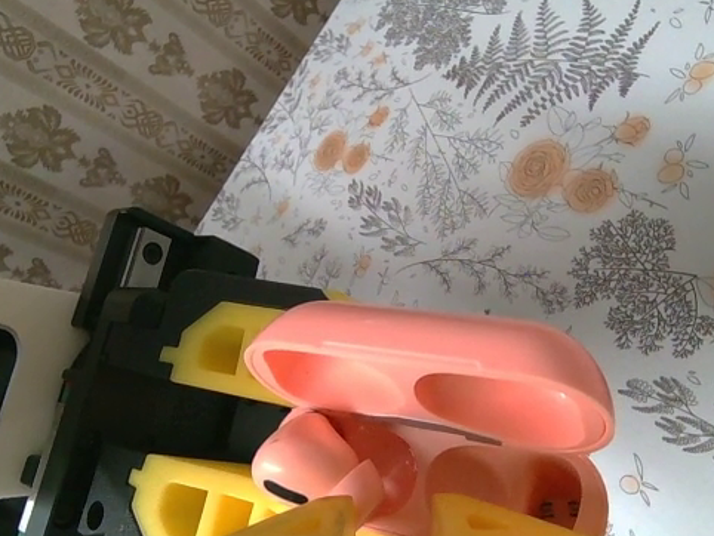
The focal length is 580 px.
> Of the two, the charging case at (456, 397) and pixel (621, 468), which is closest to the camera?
charging case at (456, 397)
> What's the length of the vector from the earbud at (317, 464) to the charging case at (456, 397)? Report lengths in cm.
2.6
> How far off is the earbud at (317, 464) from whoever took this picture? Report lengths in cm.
9.6
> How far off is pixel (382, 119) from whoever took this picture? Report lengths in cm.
48.1
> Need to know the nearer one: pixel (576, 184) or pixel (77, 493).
pixel (77, 493)
